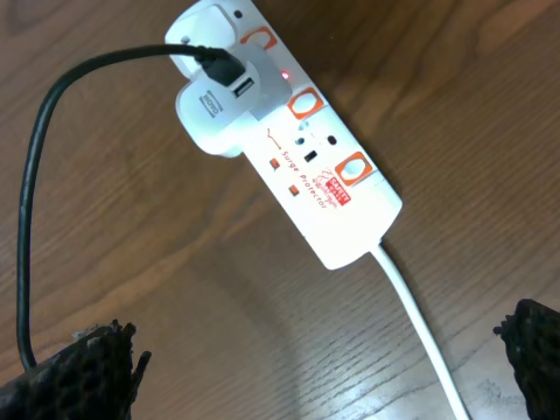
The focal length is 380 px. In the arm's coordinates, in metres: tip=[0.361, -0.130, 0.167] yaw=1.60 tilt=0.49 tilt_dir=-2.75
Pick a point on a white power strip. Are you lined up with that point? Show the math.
White power strip: at (266, 118)
Where the gripper would land: (354, 265)
Error right in the image ≈ -0.050 m
Error up in the image ≈ 0.095 m
Image right, in the arm's axes = (cos(yaw), sin(yaw)) = (cos(1.60), sin(1.60)) = (-0.029, 1.000)
Image up, in the arm's axes = (-sin(yaw), cos(yaw)) = (-1.000, -0.029)
Move = error right × image right + error up × image up = -0.050 × (-0.029, 1.000) + 0.095 × (-1.000, -0.029) = (-0.094, -0.053) m
Goal = tip + move = (0.361, -0.130) + (-0.094, -0.053) = (0.267, -0.183) m
Length of the move = √((-0.094)² + (-0.053)²) = 0.108 m
Lined up (within 0.02 m)? 0.108 ≥ 0.02, so no
